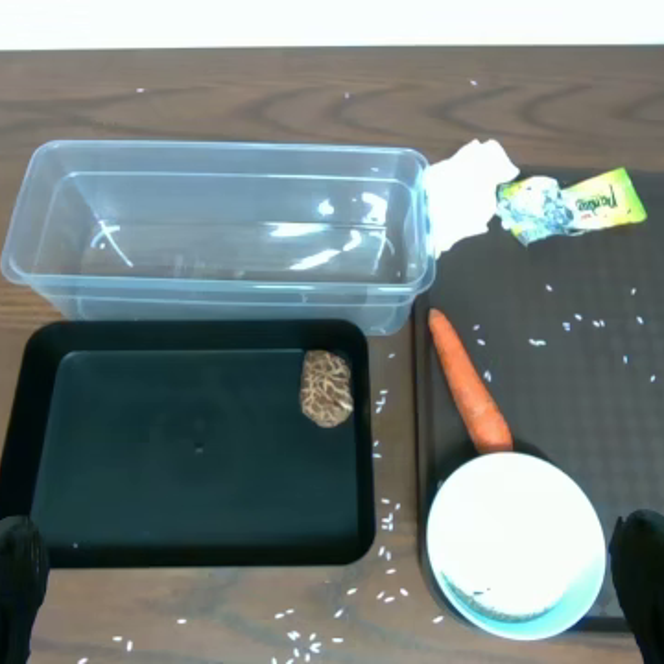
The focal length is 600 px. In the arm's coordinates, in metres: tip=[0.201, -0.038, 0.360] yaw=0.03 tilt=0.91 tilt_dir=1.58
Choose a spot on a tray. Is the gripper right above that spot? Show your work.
Tray: pixel (172, 469)
Where the gripper would land: (312, 604)
Offset right in the image ≈ -0.112 m
Offset up in the image ≈ 0.095 m
Image right, in the arm's axes = (cos(yaw), sin(yaw)) = (cos(0.03), sin(0.03)) = (1.000, 0.030)
Image up, in the arm's axes = (-sin(yaw), cos(yaw)) = (-0.030, 1.000)
Move = offset right * image right + offset up * image up = -0.112 * (1.000, 0.030) + 0.095 * (-0.030, 1.000) = (-0.115, 0.092) m
Goal = tip + move = (0.201, -0.038) + (-0.115, 0.092) = (0.086, 0.054) m
Length of the move = sqrt((-0.115)^2 + 0.092^2) = 0.147 m
Lined up (within 0.02 m)? 0.147 >= 0.02, so no
